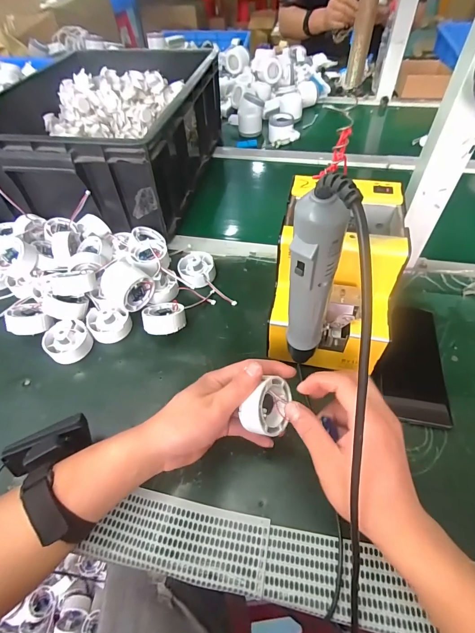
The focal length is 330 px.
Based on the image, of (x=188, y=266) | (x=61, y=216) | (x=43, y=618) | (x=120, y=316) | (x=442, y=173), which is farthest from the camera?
(x=43, y=618)

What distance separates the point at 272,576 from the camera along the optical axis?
278 millimetres

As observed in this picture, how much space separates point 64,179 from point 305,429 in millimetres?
582

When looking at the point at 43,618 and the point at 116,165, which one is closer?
the point at 116,165

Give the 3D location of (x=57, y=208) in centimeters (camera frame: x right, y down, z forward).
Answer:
(-31.9, -19.1, 59.0)

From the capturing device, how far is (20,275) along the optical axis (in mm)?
493

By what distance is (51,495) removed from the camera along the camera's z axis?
0.876 ft

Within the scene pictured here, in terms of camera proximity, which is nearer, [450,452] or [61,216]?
[450,452]

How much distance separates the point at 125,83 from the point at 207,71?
19.4cm

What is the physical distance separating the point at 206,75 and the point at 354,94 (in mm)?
510

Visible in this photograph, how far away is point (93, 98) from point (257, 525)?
81.2 centimetres

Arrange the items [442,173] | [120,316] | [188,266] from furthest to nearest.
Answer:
[188,266] → [120,316] → [442,173]

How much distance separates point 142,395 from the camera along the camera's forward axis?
395 mm

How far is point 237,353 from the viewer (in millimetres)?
426

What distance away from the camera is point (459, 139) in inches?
13.66

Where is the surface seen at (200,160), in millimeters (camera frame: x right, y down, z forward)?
(-81, -338, 722)

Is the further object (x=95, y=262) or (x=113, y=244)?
(x=113, y=244)

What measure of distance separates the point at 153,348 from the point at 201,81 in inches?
20.84

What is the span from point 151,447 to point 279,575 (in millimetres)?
152

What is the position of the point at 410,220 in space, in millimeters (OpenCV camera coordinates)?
(221, -123, 425)

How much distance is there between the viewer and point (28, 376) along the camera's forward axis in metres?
0.42

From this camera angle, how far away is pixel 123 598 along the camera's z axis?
14.73 inches

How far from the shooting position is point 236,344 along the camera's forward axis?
0.43 m
